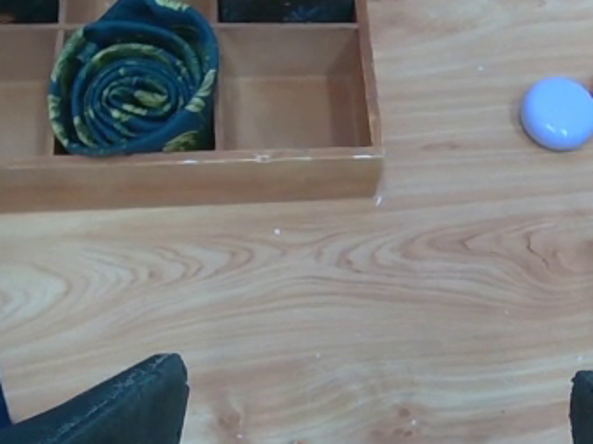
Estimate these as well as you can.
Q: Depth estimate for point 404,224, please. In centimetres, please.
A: Point 404,224 sits about 40.9 centimetres away.
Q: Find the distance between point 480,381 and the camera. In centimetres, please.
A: Point 480,381 sits about 36.6 centimetres away.
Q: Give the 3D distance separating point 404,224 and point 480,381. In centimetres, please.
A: I'd say 10.4 centimetres.
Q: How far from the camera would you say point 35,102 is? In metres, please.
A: Approximately 0.437 metres.
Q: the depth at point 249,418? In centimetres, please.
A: 35.6 centimetres, roughly.
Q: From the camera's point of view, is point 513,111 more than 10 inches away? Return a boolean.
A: True
